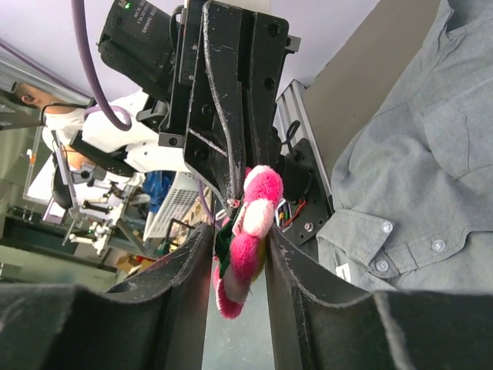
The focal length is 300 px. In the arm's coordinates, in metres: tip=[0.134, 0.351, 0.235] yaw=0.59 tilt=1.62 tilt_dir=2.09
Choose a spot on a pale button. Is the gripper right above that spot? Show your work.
Pale button: at (439, 246)
Spot straight below the gripper: (238, 228)
Error right in the image: about 0.008 m
Error up in the image: about 0.066 m, after correcting for the viewing angle (in raw pixels, the point is below the landing spot)
Image right, in the arm's axes = (cos(yaw), sin(yaw)) = (cos(0.59), sin(0.59)) = (0.831, 0.556)
Image up, in the arm's axes = (-sin(yaw), cos(yaw)) = (-0.556, 0.831)
Move = error right * image right + error up * image up = 0.008 * (0.831, 0.556) + 0.066 * (-0.556, 0.831) = (-0.030, 0.059) m
Goal = tip + move = (0.134, 0.351) + (-0.030, 0.059) = (0.104, 0.410) m
Length of the move = sqrt((-0.030)^2 + 0.059^2) = 0.066 m
Lined up (within 0.02 m)? 0.066 >= 0.02, so no
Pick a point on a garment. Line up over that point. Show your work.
Garment: at (410, 227)
Spot straight below the gripper: (238, 228)
Error right in the image: about -0.009 m, after correcting for the viewing angle (in raw pixels, the point is right of the landing spot)
Error up in the image: about 0.098 m
Image right, in the arm's axes = (cos(yaw), sin(yaw)) = (cos(0.59), sin(0.59)) = (0.831, 0.556)
Image up, in the arm's axes = (-sin(yaw), cos(yaw)) = (-0.556, 0.831)
Move = error right * image right + error up * image up = -0.009 * (0.831, 0.556) + 0.098 * (-0.556, 0.831) = (-0.062, 0.076) m
Goal = tip + move = (0.134, 0.351) + (-0.062, 0.076) = (0.072, 0.427) m
Length of the move = sqrt((-0.062)^2 + 0.076^2) = 0.098 m
Lined up to begin with (within 0.02 m)? 0.098 >= 0.02, so no
